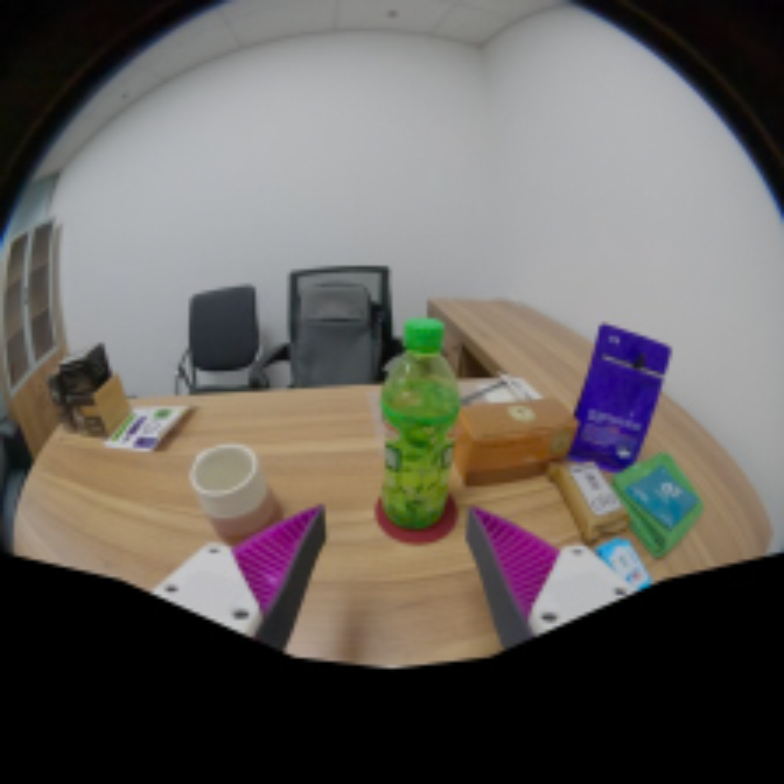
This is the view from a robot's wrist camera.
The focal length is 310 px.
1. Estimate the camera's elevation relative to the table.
264mm.
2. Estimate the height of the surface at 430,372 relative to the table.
172mm.
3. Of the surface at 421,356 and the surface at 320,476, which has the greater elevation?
The surface at 421,356.
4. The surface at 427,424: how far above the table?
137mm.
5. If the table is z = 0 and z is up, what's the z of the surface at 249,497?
63mm.
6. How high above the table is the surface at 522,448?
54mm.
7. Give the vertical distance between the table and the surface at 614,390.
112mm.
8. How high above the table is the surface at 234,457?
69mm.
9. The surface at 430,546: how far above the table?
0mm.
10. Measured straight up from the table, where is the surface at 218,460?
69mm.
